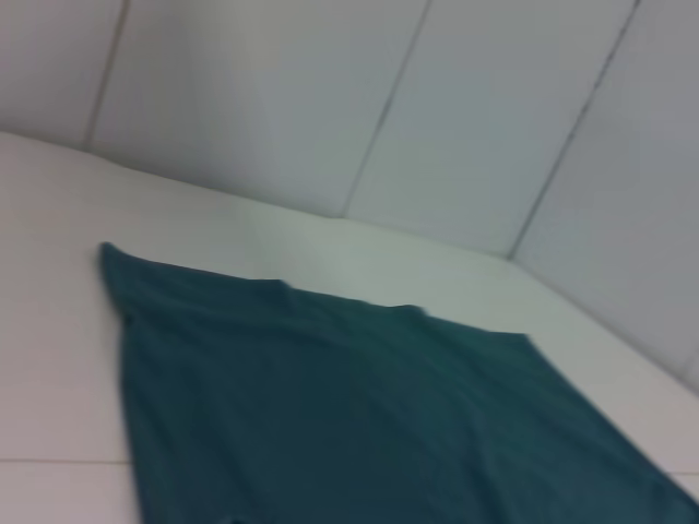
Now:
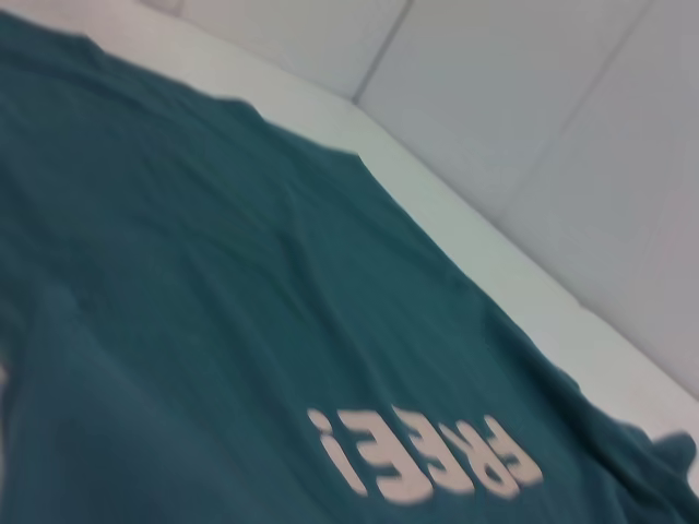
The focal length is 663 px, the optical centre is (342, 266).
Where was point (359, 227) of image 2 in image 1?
[545, 434]
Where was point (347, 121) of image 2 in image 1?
[507, 286]
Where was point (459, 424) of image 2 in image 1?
out of view
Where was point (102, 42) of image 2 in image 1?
[287, 273]
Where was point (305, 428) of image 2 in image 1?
out of view
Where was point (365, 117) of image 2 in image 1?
[522, 273]
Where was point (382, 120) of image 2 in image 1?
[541, 274]
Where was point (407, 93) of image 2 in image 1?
[564, 247]
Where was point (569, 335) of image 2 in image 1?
out of view
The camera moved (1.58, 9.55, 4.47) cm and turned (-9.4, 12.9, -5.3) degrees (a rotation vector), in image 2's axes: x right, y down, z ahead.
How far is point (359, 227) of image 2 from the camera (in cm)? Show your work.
Match in image 1: (545, 434)
Lens distortion: small
Corrected for the turn = (545, 434) rotated by (9.4, -12.9, 5.3) degrees = (376, 327)
Shift in y = 327 - 227 = 100 px
Pixels from centre = 327 - 266 = 61 px
Depth = (focal length × move down - pixels from centre × move ahead) / shift = (663 × 9.55 - 61 × 4.47) / 100 = (6331.65 - 272.67) / 100 = 6058.98 / 100 = 60.6 cm
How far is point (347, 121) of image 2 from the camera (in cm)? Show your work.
Match in image 1: (507, 286)
Lens distortion: small
Corrected for the turn = (507, 286) rotated by (9.4, -12.9, 5.3) degrees = (357, 185)
Shift in y = 185 - 121 = 64 px
Pixels from centre = 185 - 266 = -81 px
Depth = (focal length × move down - pixels from centre × move ahead) / shift = (663 × 9.55 - (-81) × 4.47) / 64 = (6331.65 - (-362.07)) / 64 = 6693.72 / 64 = 104.6 cm
